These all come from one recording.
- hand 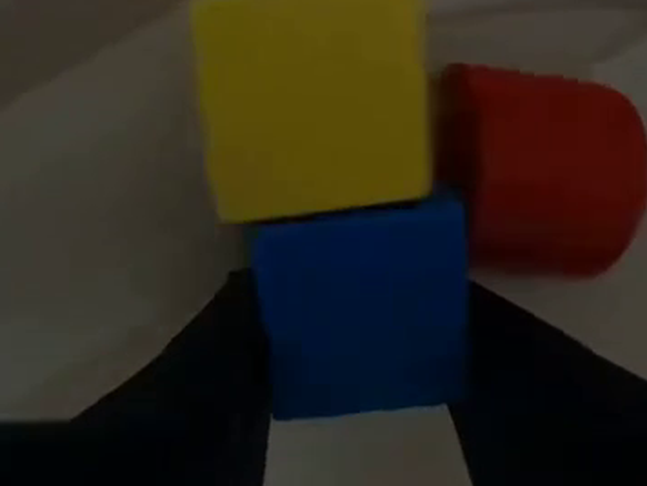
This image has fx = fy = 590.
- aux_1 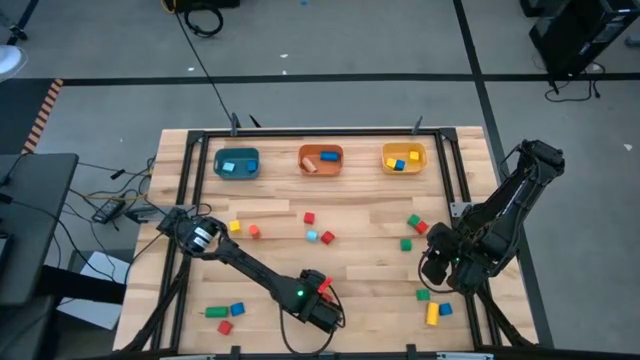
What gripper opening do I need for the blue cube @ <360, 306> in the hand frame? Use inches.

1 in

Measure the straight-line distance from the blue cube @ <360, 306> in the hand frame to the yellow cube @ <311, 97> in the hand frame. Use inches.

1 in

